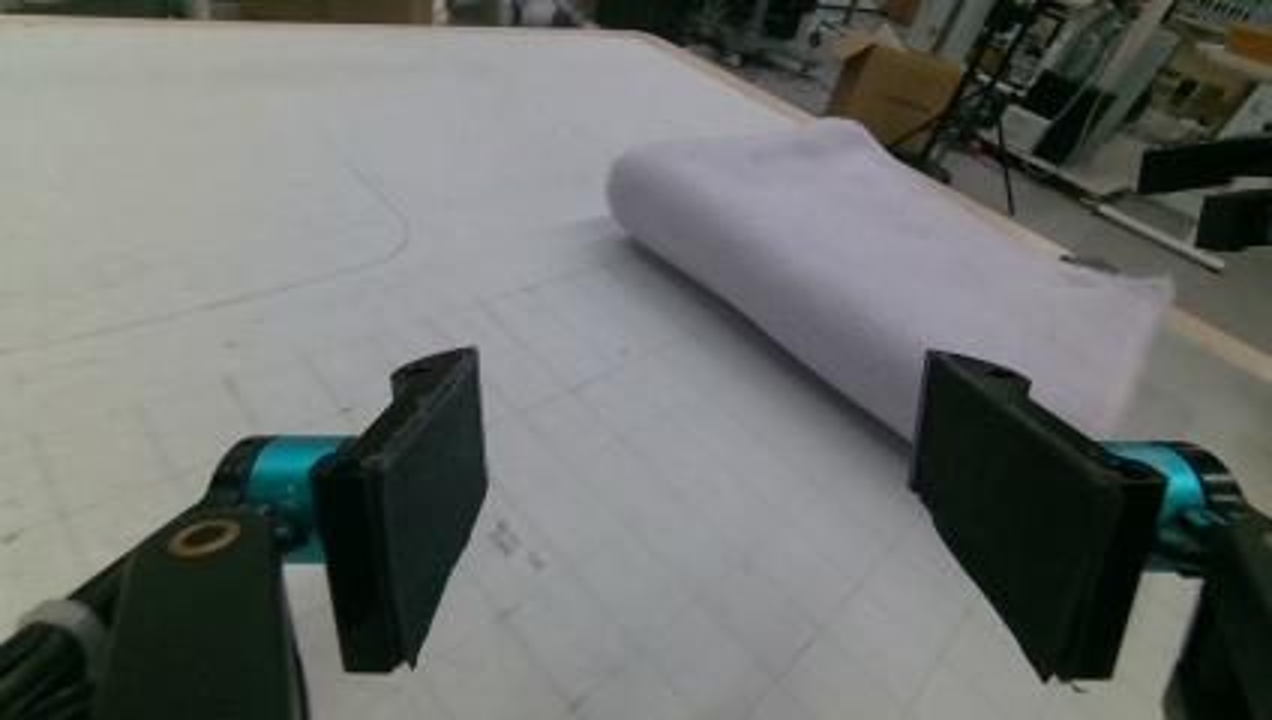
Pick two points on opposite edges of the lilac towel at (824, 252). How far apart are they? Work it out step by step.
Real size ≈ 18.9 cm
Opposite edges: (626, 153), (1128, 404)
Size in the image = √((1128 − 626)² + (404 − 153)²) = 561 px
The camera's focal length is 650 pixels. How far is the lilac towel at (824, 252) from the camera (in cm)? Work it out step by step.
Distance from the camera = focal length × real size ÷ size in the image = 650 × 18.9 ÷ 561 = 21.9 cm
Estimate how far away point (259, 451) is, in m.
0.070
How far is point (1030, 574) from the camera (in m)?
0.073
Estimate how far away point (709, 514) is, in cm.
17.6
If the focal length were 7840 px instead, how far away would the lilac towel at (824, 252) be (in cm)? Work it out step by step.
Distance from the camera = focal length × real size ÷ size in the image = 7840 × 18.9 ÷ 561 = 264.1 cm
